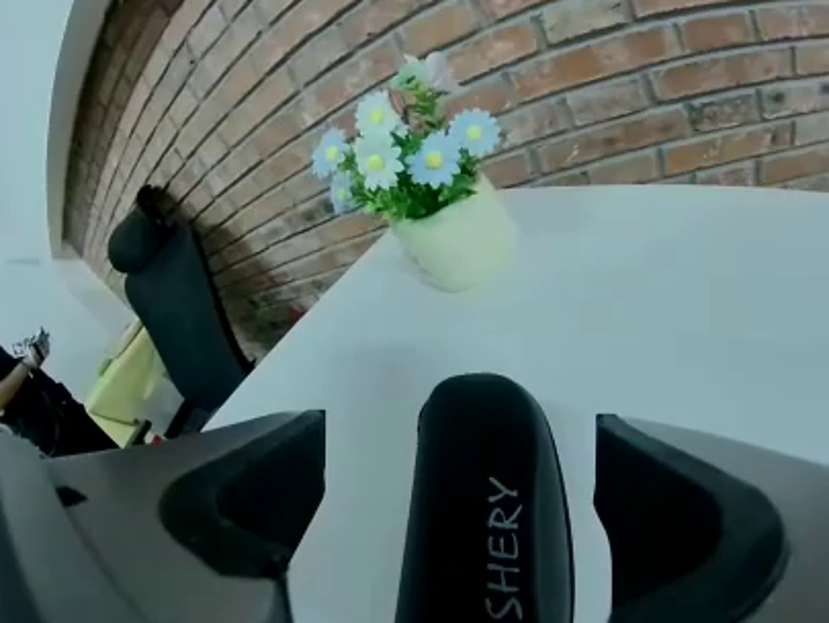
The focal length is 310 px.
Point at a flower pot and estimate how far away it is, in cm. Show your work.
Pixel: (463, 244)
Edge pixels: (415, 263), (508, 215)
Span in the image = sqrt((508 - 415)**2 + (263 - 215)**2) = 105 px
Real span ~ 9.5 cm
Distance = focal length * real span / span in the image = 310 * 9.5 / 105 = 28.0 cm
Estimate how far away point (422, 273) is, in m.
0.340
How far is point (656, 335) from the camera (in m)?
0.170
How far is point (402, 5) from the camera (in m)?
0.349
